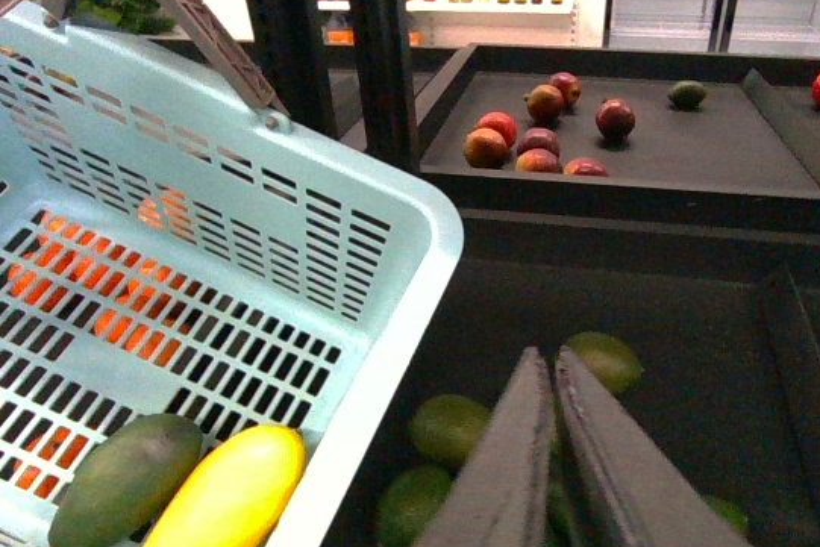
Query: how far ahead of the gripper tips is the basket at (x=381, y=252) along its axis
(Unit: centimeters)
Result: Around 24.8 cm forward.
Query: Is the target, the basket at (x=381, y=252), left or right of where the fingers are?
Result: That's left.
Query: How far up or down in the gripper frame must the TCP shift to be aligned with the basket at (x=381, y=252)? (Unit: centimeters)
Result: It's 13.5 cm down.
